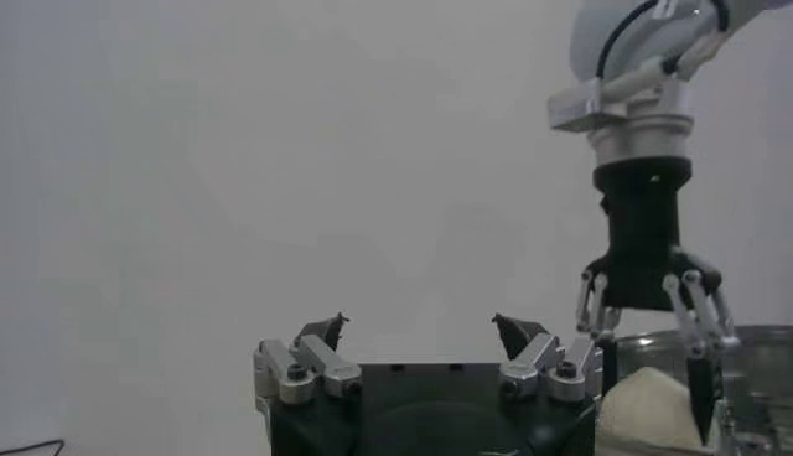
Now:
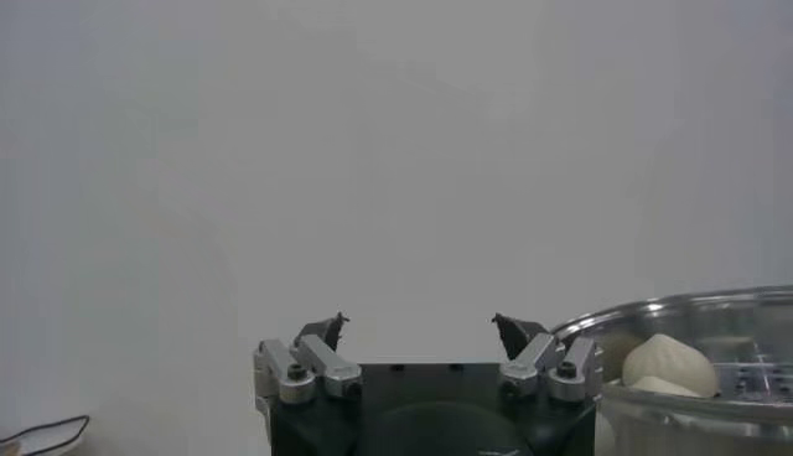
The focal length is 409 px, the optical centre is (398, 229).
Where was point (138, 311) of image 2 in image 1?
[122, 330]
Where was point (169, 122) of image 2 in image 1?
[162, 139]
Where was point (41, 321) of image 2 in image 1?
[19, 339]
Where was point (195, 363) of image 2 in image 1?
[178, 385]
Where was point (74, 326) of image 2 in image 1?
[54, 345]
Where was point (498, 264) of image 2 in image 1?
[489, 290]
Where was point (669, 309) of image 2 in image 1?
[659, 344]
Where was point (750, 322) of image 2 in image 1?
[737, 360]
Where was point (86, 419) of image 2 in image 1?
[60, 444]
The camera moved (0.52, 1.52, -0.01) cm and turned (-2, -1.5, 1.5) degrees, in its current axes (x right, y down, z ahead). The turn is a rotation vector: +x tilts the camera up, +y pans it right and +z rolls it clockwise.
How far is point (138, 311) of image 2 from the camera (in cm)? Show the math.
Match in image 1: (122, 330)
Lens distortion: small
Without the rotation = (122, 330) rotated by (2, 1.5, -1.5) degrees = (142, 320)
Disparity in y = 320 - 311 = 9 px, too small to triangulate
Depth by eye ~ 60.4 cm
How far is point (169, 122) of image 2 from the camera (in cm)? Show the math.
Match in image 1: (162, 139)
Lens distortion: small
Without the rotation = (162, 139) rotated by (2, 1.5, -1.5) degrees = (172, 131)
Disparity in y = 131 - 122 = 9 px, too small to triangulate
Depth by eye ~ 60.1 cm
